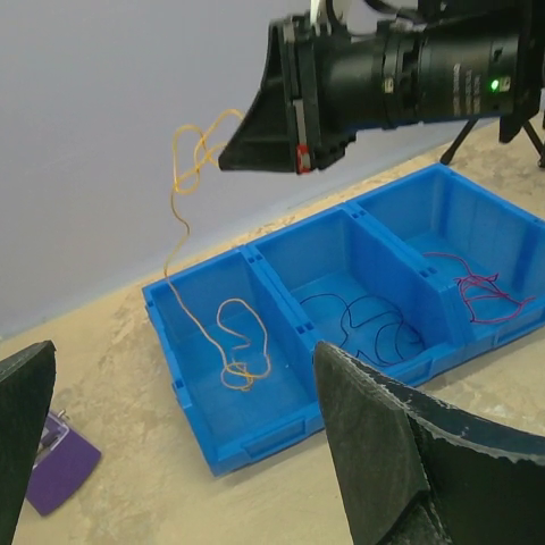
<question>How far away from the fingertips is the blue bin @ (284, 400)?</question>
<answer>0.423 m</answer>
